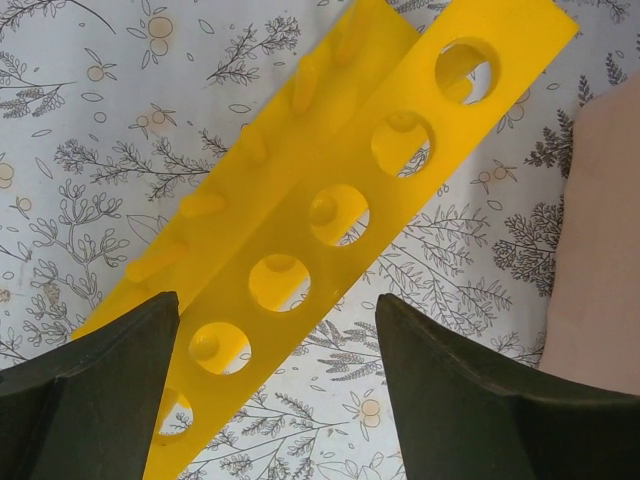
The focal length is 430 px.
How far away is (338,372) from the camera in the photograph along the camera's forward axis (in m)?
0.249

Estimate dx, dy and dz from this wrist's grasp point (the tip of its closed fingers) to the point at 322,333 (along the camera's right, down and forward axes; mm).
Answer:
(16, 33, 97)

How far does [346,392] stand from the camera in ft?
0.821

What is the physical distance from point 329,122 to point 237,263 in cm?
10.3

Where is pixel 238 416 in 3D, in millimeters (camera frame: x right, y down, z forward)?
(-48, 103, 246)

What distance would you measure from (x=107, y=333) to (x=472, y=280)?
0.670ft

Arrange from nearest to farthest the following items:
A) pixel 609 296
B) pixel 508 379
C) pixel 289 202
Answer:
pixel 508 379 < pixel 289 202 < pixel 609 296

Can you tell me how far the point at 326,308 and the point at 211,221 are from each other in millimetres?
94

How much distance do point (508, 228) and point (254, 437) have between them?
18.8cm

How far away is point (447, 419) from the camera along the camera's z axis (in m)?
0.089

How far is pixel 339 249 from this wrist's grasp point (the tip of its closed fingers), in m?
0.027

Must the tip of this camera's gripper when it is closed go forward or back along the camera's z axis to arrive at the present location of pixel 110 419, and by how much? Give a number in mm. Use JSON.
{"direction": "back", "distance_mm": 61}

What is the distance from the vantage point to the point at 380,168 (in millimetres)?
147

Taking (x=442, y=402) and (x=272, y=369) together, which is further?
(x=272, y=369)

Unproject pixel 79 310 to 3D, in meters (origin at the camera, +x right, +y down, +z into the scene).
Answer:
(-0.136, 0.040, 0.231)

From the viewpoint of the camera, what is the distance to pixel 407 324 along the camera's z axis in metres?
0.115

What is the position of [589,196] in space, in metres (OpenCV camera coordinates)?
(0.134, -0.022, 0.226)

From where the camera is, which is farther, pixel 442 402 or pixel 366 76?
pixel 366 76

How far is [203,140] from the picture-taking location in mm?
227

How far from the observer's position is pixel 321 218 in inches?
8.81

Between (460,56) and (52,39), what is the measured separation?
0.204 m

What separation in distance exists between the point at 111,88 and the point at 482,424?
0.230 metres

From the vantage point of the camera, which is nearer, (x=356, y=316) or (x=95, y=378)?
(x=95, y=378)

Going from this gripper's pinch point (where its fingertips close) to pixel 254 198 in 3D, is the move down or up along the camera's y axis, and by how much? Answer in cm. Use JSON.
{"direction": "up", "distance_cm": 4.1}

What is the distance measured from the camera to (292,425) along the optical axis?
0.819 ft

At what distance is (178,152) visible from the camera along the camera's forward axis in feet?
0.744

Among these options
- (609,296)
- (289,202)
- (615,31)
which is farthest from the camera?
(615,31)
